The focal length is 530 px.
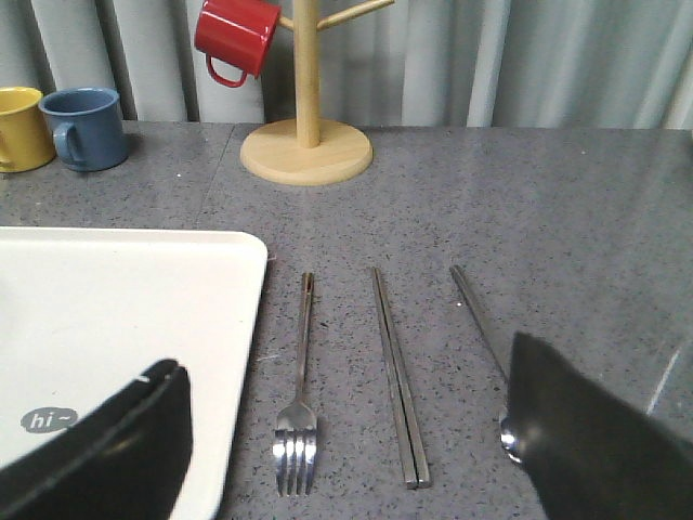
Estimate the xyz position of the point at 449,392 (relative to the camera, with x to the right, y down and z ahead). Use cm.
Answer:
(6.8, 9.3, 34.2)

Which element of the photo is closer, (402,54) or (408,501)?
(408,501)

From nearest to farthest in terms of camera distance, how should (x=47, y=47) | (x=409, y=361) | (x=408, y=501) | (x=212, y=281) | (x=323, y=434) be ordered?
(x=408, y=501) → (x=323, y=434) → (x=409, y=361) → (x=212, y=281) → (x=47, y=47)

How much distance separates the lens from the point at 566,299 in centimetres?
41.7

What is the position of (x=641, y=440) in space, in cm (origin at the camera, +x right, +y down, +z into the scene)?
(4.3, 2.8, 7.7)

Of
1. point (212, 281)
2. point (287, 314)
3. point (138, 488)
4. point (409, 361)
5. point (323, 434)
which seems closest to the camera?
point (138, 488)

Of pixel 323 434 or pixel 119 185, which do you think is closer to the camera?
pixel 323 434

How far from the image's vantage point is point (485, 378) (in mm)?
352

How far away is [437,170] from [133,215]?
316 mm

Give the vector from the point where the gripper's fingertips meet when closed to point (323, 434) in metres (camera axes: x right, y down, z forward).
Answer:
(-0.015, 0.079, 0.200)

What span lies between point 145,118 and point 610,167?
0.556 meters

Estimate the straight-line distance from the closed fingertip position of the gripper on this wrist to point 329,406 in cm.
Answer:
22.6

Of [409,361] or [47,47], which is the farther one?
[47,47]

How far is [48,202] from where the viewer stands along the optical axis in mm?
514

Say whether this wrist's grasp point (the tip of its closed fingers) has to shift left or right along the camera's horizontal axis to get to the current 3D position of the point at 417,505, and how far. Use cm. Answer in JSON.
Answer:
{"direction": "right", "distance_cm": 3.6}

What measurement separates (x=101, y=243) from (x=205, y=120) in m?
0.280

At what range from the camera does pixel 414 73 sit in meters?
0.647

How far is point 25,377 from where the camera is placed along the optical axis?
0.344 m

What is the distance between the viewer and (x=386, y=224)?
0.497 meters

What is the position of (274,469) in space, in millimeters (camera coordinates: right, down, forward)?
(-38, 124, 299)

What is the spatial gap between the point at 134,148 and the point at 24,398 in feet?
1.142

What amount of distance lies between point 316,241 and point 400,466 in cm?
22.2

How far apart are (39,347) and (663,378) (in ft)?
1.370

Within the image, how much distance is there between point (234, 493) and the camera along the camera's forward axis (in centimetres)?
28.6

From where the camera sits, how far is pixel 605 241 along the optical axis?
18.97 inches

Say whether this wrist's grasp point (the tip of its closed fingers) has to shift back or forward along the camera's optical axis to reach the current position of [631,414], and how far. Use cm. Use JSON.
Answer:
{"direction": "back", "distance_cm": 3.2}

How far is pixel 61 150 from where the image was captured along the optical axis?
53.5cm
